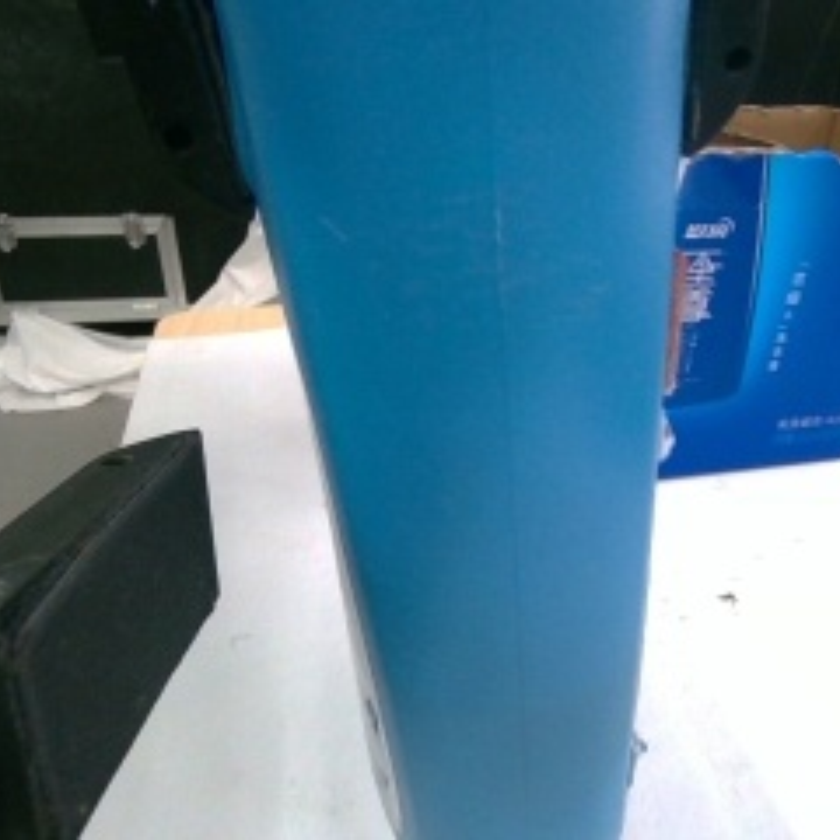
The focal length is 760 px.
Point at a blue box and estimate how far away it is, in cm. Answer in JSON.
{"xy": [792, 316], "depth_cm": 35.1}
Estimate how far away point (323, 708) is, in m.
0.263
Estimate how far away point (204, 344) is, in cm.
49.6
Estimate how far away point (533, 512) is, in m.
0.076
